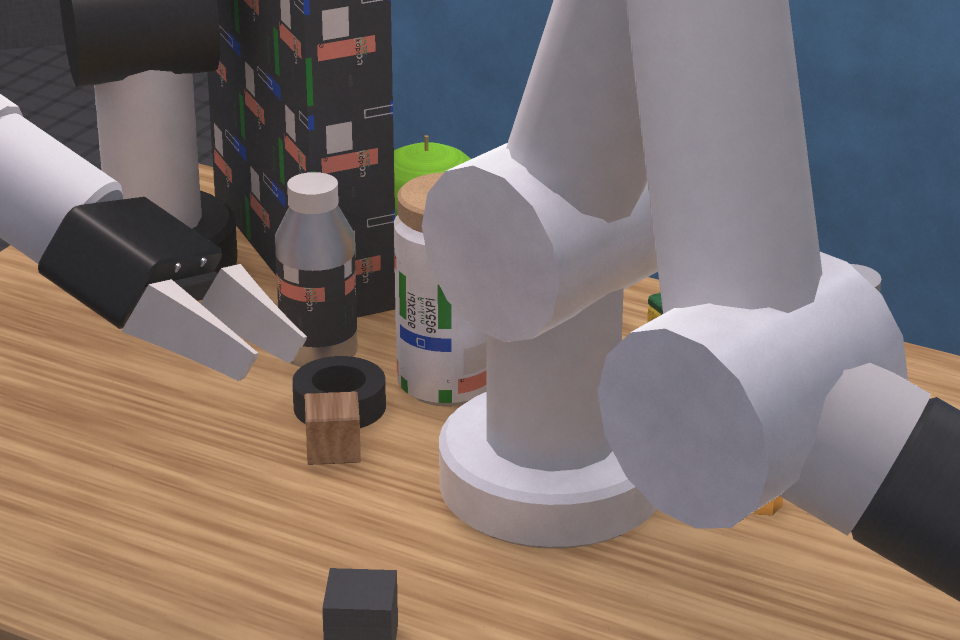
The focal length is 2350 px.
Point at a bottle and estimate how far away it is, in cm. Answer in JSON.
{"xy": [317, 268], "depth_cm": 139.6}
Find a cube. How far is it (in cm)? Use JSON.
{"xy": [332, 428], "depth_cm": 132.4}
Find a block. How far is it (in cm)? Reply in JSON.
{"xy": [360, 605], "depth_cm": 116.2}
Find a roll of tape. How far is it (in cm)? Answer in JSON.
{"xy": [342, 380], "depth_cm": 140.0}
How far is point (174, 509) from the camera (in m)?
1.296
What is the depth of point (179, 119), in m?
1.473
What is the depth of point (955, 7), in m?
1.699
